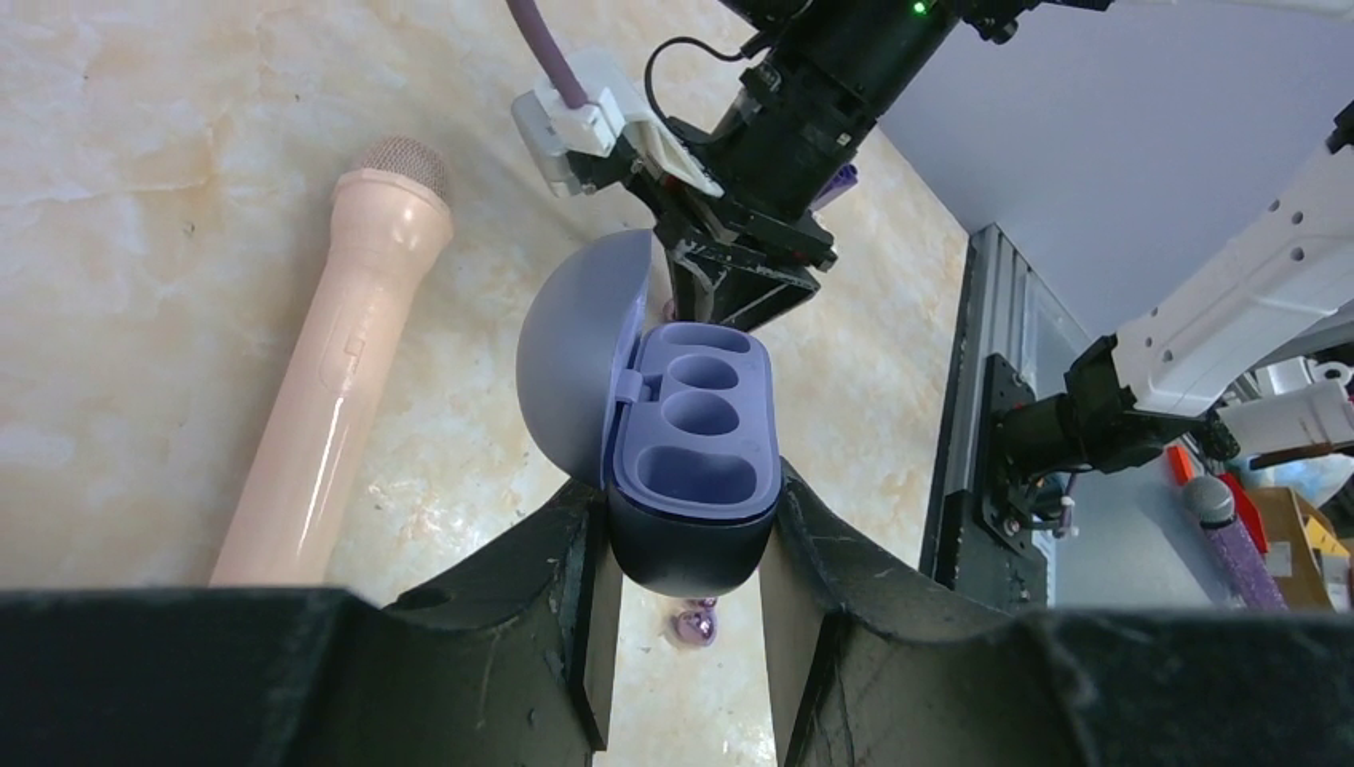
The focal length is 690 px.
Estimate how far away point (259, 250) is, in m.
0.28
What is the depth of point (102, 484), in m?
0.22
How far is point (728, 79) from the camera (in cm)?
55.6
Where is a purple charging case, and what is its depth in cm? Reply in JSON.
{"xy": [645, 408], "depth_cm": 11.8}
